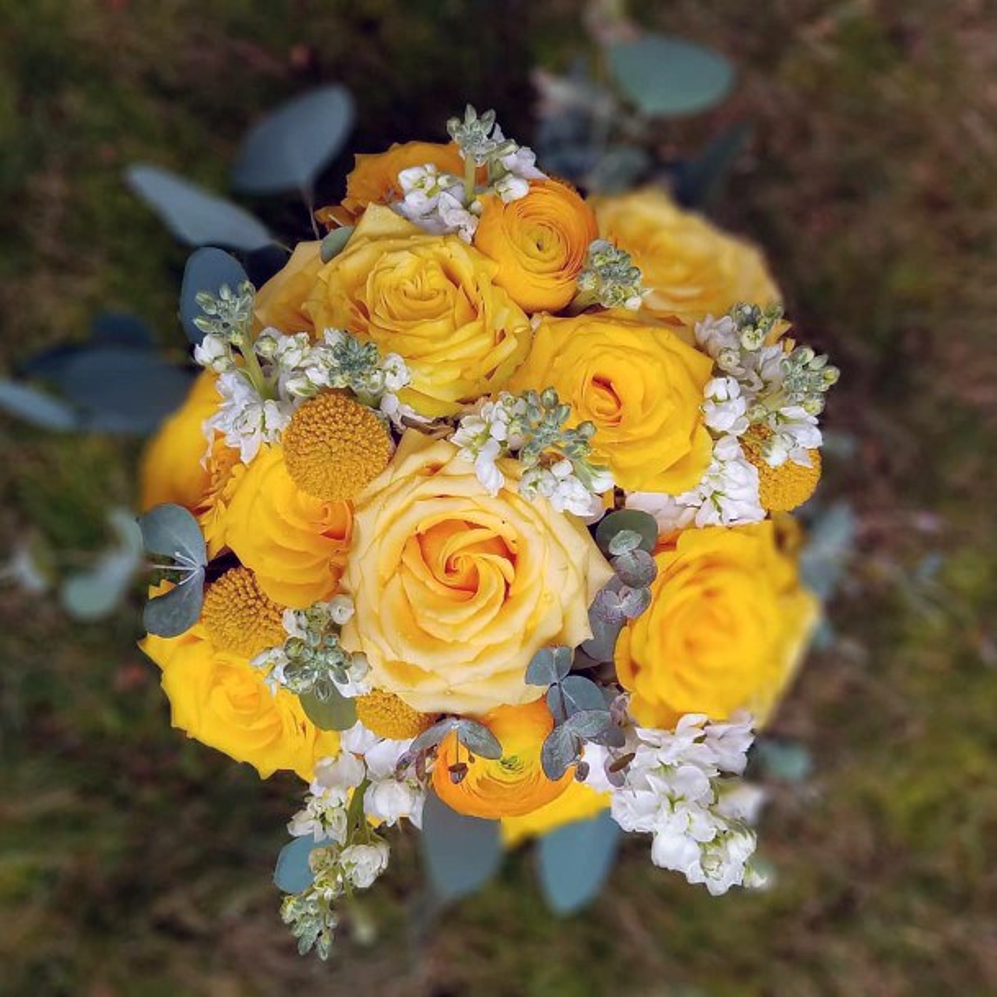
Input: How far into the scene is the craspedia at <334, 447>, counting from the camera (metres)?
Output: approx. 0.440 meters
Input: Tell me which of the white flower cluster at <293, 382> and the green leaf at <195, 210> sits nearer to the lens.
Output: the white flower cluster
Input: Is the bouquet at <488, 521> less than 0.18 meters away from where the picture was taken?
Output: no
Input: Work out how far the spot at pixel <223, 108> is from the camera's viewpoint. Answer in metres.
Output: approx. 0.798 meters
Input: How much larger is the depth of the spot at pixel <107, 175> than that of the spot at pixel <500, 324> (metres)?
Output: approx. 0.343 meters
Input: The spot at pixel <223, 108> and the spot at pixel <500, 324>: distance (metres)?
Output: approx. 0.399 meters
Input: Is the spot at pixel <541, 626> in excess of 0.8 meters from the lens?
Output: no
